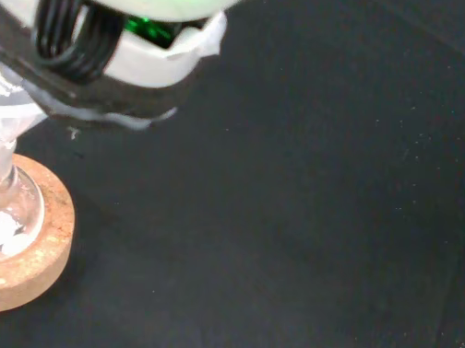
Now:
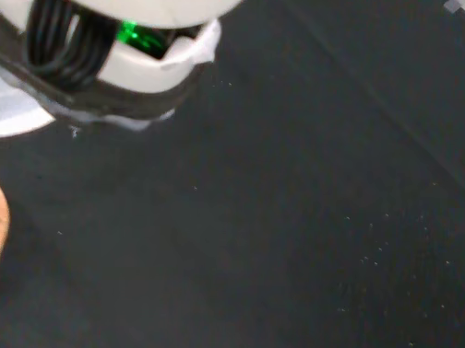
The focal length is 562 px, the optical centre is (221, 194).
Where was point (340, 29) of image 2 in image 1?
out of view
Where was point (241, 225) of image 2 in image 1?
[282, 150]
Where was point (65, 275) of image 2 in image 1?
[137, 240]
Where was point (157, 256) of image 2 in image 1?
[213, 200]
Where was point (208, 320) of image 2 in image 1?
[279, 247]
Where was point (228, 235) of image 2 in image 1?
[273, 163]
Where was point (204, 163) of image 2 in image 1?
[228, 101]
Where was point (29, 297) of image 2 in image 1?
[110, 268]
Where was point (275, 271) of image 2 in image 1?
[327, 185]
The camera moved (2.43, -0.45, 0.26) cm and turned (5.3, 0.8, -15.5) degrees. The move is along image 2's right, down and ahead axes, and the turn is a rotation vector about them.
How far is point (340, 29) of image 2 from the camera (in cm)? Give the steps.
Match in image 1: out of view, so can't triangulate
Depth by eye ≈ 58.0 cm
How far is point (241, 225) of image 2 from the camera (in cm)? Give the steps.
Match in image 1: (282, 150)
Lens distortion: small
With the camera's turn undone = (282, 150) rotated by (-5.3, -0.8, 15.5) degrees = (277, 218)
Disparity in x = 277 - 241 = 36 px
Pixels from centre = 277 - 221 = 56 px
Depth = (focal length * move right - pixels from centre * move ahead) / disparity = (562 * 2.43 - 56 * 0.26) / 36 = (1365.66 - 14.56) / 36 = 1351.1 / 36 = 37.5 cm
